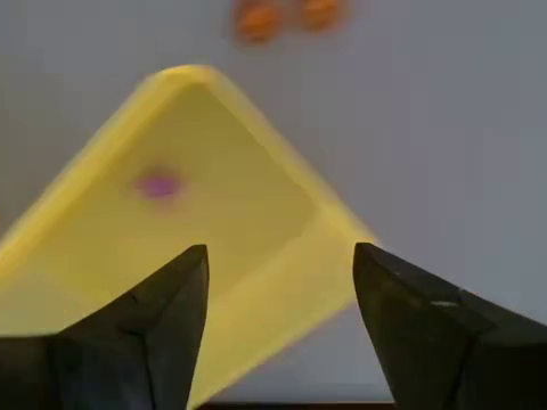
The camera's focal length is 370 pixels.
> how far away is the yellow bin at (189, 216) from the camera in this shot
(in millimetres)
217
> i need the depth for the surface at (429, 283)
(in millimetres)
80
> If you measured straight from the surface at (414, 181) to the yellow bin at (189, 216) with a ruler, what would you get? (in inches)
5.3
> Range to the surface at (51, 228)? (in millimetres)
210
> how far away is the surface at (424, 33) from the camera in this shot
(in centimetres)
19.3
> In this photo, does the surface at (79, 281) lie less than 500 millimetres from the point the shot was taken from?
yep
